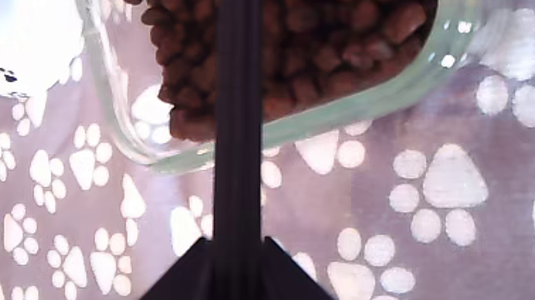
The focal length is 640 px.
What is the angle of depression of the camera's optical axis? Roughly 52°
